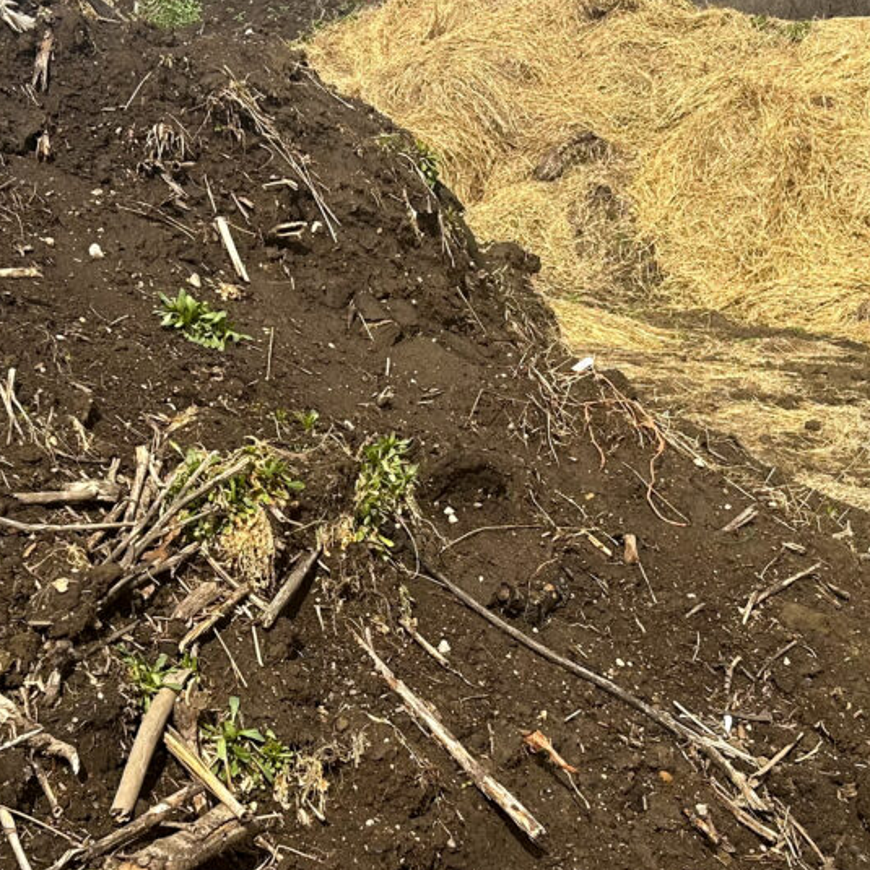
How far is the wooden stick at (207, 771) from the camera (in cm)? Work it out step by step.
Edge pixels: (165, 733), (243, 815)
True size ≈ 24.7 cm
Apparent size = √((243 - 165)² + (815 - 733)²) = 113 px
Focal length ≈ 1330 px
Distance from the camera = focal length × true size / apparent size = 1330 × 24.7 / 113 = 290.7 cm
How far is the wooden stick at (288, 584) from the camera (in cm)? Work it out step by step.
Edge pixels: (317, 550), (262, 628)
True size ≈ 23.3 cm
Apparent size = √((317 - 262)² + (628 - 550)²) = 95 px
Distance from the camera = focal length × true size / apparent size = 1330 × 23.3 / 95 = 326.2 cm
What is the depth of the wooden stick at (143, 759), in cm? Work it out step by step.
Edge pixels: (169, 686), (117, 816)
True size ≈ 30.3 cm
Apparent size = √((169 - 117)² + (816 - 686)²) = 140 px
Distance from the camera = focal length × true size / apparent size = 1330 × 30.3 / 140 = 287.9 cm
